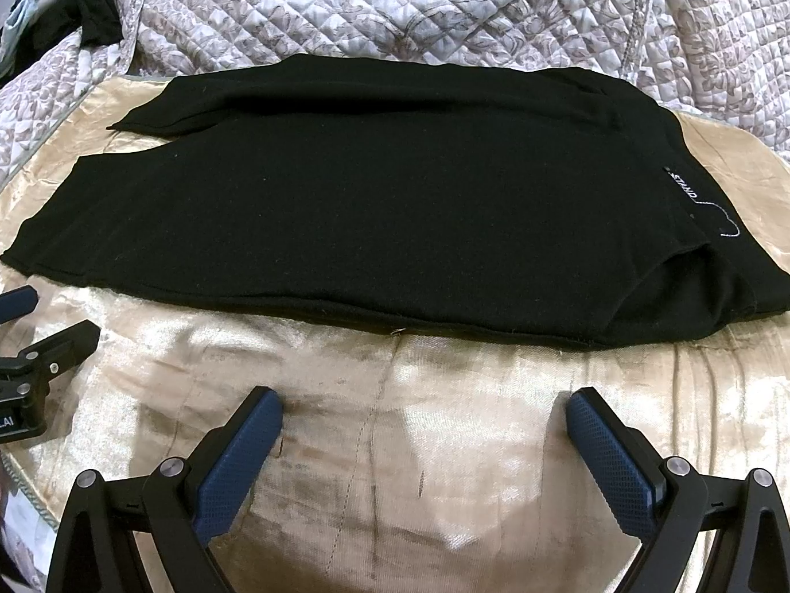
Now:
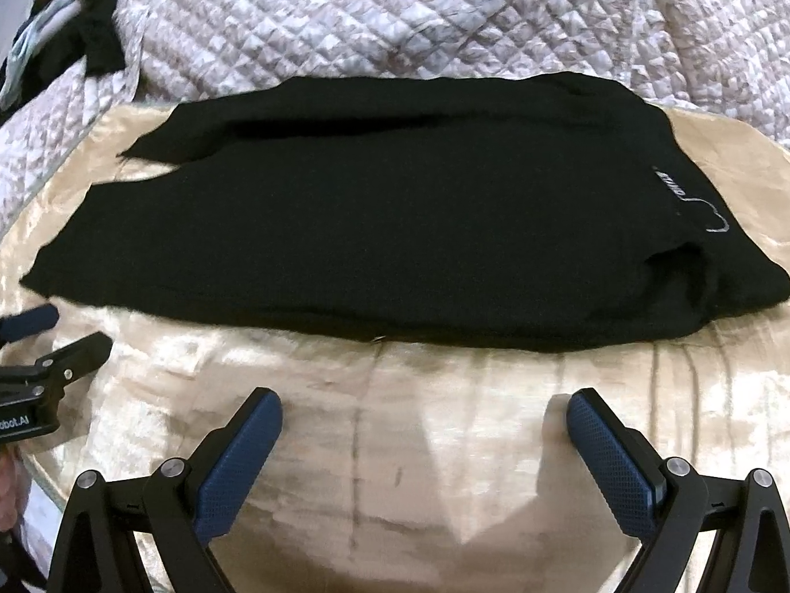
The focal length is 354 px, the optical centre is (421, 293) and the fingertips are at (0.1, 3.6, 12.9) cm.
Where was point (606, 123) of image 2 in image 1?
[612, 122]
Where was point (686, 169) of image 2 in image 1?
[695, 173]
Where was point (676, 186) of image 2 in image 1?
[688, 188]
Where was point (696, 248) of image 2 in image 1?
[711, 251]
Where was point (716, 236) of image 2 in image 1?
[729, 240]
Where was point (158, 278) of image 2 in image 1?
[146, 257]
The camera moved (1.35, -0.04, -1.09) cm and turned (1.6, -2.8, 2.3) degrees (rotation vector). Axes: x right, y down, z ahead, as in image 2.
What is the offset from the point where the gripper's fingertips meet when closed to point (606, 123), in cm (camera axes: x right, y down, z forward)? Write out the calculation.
Match in image 1: (612, 122)
Lens distortion: too large to triangulate
Depth ~ 23.7 cm
Right of the camera ~ 15.1 cm
Down from the camera ~ -13.9 cm
From the fingertips = (right, down, depth) - fingertips = (15.1, -13.9, 23.7) - (0.1, 3.6, 12.9) = (15.0, -17.5, 10.8) cm
Would the fingertips close on that exact spot? no
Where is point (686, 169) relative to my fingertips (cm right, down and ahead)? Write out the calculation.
Match in image 1: (695, 173)
Lens distortion: too large to triangulate
Depth ~ 19.7 cm
Right of the camera ~ 19.8 cm
Down from the camera ~ -9.2 cm
From the fingertips = (right, down, depth) - fingertips = (19.8, -9.2, 19.7) - (0.1, 3.6, 12.9) = (19.7, -12.8, 6.8) cm
Would the fingertips close on that exact spot? no
